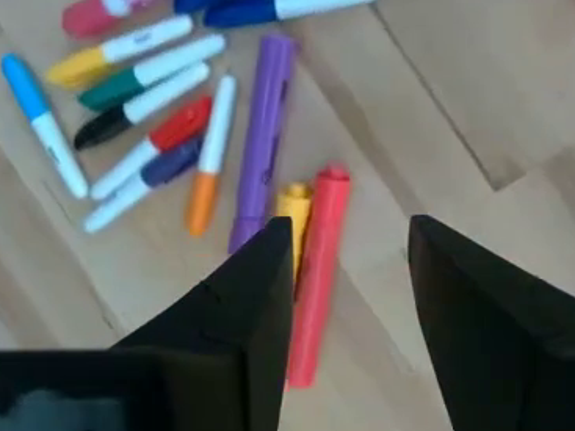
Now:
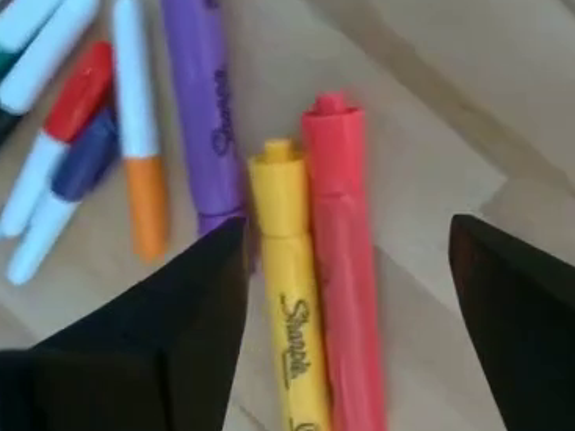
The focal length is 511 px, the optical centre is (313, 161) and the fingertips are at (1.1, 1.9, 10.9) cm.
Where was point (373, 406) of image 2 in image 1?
[311, 352]
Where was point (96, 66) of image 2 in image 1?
[198, 110]
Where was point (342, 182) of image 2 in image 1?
[329, 218]
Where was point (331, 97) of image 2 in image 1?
[334, 169]
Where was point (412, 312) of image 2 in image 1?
[347, 304]
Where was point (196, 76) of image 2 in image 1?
[263, 137]
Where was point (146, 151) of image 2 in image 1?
[214, 169]
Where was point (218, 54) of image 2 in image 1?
[277, 127]
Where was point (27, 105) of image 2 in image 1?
[141, 120]
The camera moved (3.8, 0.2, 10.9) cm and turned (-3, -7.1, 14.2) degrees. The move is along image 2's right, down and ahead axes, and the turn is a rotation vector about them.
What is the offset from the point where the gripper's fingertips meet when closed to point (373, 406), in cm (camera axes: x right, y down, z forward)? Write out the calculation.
Same point in image 1: (311, 352)
Lens distortion: small
Without the rotation = (311, 352) rotated by (3, 7.1, -14.2) degrees = (417, 311)
Disparity in y = 311 - 406 = -95 px
Pixels from centre = 311 - 161 = 150 px
Depth = (focal length * move down - pixels from centre * move ahead) / disparity = (511 * 0.2 - 150 * 10.9) / (-95) = (102.2 - 1635) / (-95) = -1532.8 / (-95) = 16.1 cm
Right of the camera = (x - centre x) * depth / focal length = (373 - 313) * 16.1 / 511 = 1.9 cm
Down from the camera = (y - centre y) * depth / focal length = (406 - 161) * 16.1 / 511 = 7.7 cm
Offset = (right, down, depth) - fingertips = (1.9, 7.7, 16.1) - (1.1, 1.9, 10.9) = (0.8, 5.8, 5.2) cm
Between the fingers? no
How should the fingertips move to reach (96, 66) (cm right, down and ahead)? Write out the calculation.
Same point in image 1: (198, 110)
Lens distortion: small
Without the rotation = (198, 110) rotated by (3, 7.1, -14.2) degrees = (250, 106)
Disparity in x = 250 - 96 = 154 px
Pixels from centre = 250 - 313 = -63 px
Depth = (focal length * move right - pixels from centre * move ahead) / disparity = (511 * 3.8 - (-63) * 10.9) / 154 = (1941.8 - (-686.7)) / 154 = 2628.5 / 154 = 17.1 cm
Right of the camera = (x - centre x) * depth / focal length = (96 - 313) * 17.1 / 511 = -7.3 cm
Down from the camera = (y - centre y) * depth / focal length = (66 - 161) * 17.1 / 511 = -3.2 cm
Offset = (right, down, depth) - fingertips = (-7.3, -3.2, 17.1) - (1.1, 1.9, 10.9) = (-8.4, -5.1, 6.2) cm
Between the fingers? no
